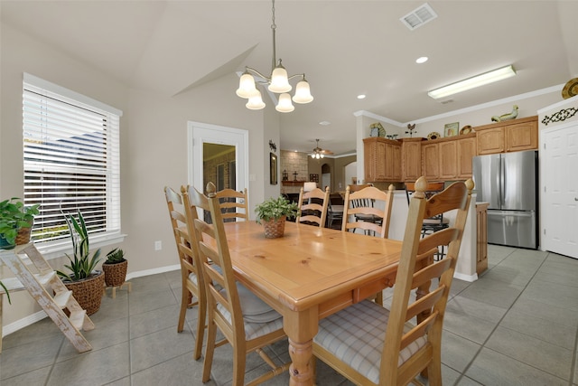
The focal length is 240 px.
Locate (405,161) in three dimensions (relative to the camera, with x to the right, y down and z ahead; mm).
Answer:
(2789, -760, 5770)

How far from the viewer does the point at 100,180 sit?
8.87 ft

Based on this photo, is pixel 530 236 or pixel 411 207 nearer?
pixel 411 207

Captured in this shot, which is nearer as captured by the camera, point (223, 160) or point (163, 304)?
point (163, 304)

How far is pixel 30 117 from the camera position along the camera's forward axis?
2018 millimetres

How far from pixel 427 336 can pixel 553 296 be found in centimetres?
234

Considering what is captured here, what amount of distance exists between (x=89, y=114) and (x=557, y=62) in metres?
5.95

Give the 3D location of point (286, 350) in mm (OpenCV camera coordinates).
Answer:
(-15, 1062, 1622)

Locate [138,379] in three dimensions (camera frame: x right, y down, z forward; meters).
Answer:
(-0.86, 1.06, 1.37)

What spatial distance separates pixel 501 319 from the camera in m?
1.92

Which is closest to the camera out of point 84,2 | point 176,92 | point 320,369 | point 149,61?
point 320,369

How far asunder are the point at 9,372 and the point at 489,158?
253 inches

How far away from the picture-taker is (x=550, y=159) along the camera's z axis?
3.79 metres

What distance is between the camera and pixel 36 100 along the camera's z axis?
206 cm

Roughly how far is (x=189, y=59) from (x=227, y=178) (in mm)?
1643

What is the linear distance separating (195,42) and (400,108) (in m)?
4.20

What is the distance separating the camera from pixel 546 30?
2.66 meters

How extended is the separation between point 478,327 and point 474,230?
4.11 feet

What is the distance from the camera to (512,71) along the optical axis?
344 cm

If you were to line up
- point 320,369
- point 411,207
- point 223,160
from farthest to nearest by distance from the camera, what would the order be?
point 223,160
point 320,369
point 411,207

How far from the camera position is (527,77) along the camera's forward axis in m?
3.76

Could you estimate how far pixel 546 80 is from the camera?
385 centimetres
